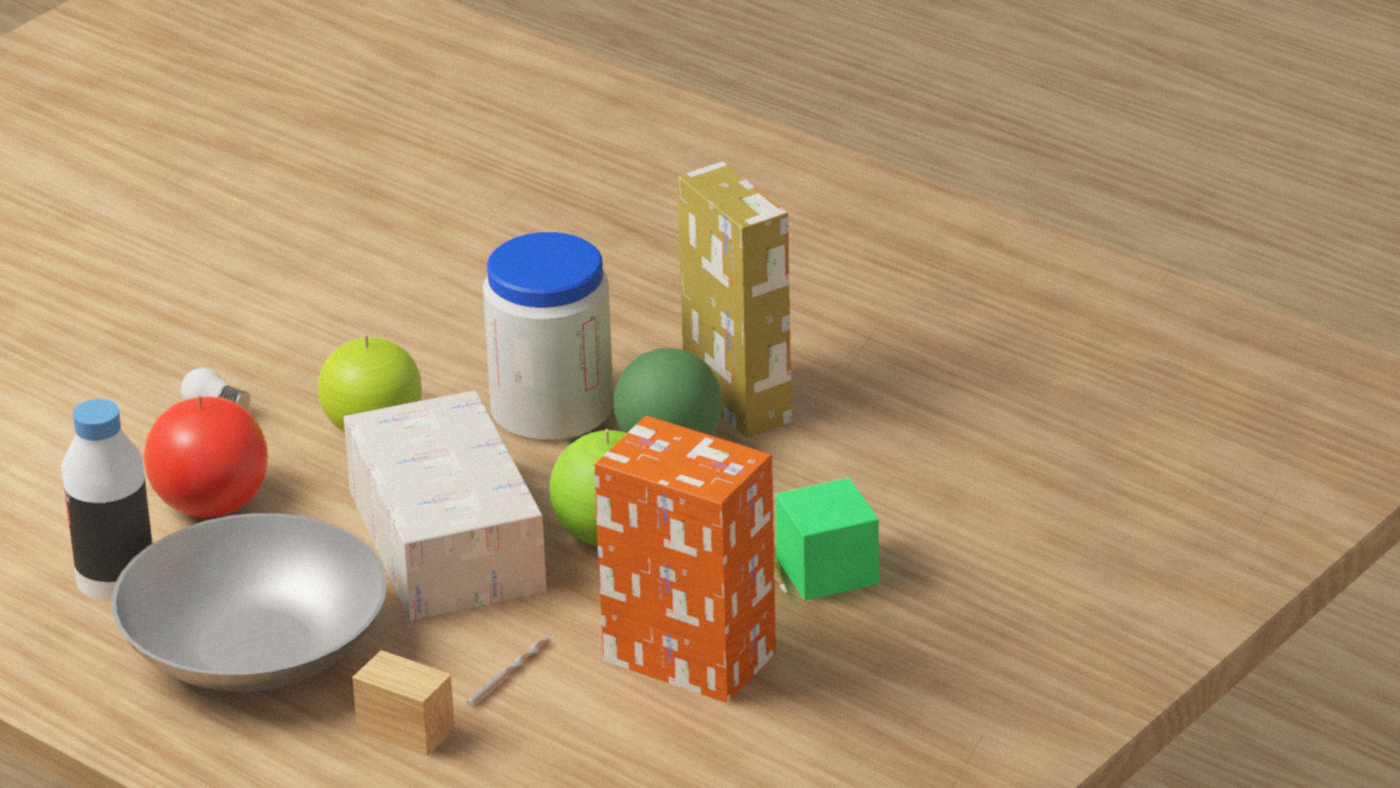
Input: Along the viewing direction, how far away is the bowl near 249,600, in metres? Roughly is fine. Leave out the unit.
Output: 2.8
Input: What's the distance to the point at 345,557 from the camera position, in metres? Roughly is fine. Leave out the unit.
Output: 2.8
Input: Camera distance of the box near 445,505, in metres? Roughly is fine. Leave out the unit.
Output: 2.8
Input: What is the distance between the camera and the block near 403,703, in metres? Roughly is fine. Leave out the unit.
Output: 2.6
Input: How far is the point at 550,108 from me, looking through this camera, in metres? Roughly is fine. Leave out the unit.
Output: 3.3
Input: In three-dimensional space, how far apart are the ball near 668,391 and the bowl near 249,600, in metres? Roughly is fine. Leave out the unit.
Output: 0.3
